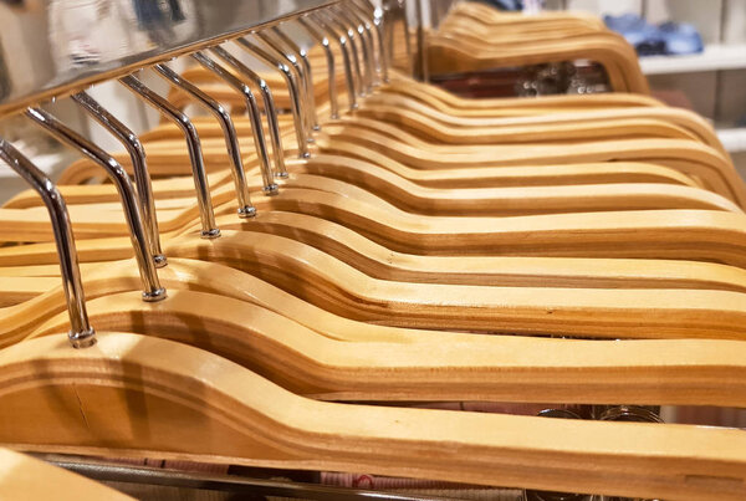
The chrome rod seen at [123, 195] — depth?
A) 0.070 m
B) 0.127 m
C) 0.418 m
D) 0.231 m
C

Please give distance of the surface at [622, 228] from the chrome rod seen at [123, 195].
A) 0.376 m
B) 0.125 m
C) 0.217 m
C

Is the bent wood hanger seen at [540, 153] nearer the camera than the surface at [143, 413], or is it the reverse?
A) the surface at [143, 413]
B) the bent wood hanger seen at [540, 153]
A

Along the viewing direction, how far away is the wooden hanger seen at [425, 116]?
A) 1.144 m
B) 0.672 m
B

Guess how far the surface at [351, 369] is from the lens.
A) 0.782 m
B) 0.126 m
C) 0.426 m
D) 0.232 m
C

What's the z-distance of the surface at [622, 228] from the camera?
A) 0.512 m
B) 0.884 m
A

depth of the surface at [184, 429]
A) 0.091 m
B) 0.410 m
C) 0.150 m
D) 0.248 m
B

